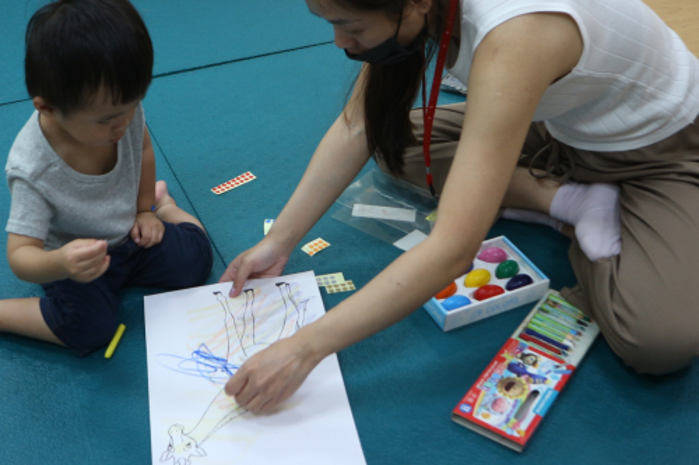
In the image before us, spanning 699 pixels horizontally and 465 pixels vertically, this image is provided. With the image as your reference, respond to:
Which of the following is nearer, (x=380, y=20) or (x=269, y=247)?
(x=380, y=20)

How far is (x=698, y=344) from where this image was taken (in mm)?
1252

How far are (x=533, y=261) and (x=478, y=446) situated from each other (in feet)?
1.52

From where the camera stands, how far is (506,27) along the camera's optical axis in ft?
3.59

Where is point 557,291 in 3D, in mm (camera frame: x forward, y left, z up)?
(1459, -375, -105)

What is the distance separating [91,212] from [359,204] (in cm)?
59

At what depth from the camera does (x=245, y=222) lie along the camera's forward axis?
160 cm

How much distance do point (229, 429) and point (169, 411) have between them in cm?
11

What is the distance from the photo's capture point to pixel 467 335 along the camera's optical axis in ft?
4.53

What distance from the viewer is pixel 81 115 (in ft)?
3.61

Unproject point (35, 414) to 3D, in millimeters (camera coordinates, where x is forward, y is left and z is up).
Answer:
(1223, 504, -291)

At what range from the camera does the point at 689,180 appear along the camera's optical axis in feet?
4.66

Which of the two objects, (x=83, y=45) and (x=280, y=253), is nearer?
(x=83, y=45)

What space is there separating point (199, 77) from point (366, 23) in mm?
1080

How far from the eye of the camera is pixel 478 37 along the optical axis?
3.69 ft

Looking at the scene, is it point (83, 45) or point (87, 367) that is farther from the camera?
point (87, 367)

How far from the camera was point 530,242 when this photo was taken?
5.20 ft

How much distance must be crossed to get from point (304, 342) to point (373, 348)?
26cm

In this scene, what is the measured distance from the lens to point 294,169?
173 cm

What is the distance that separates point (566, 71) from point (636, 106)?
23cm

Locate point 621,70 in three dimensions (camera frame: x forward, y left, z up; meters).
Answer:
(1.27, -0.43, 0.26)
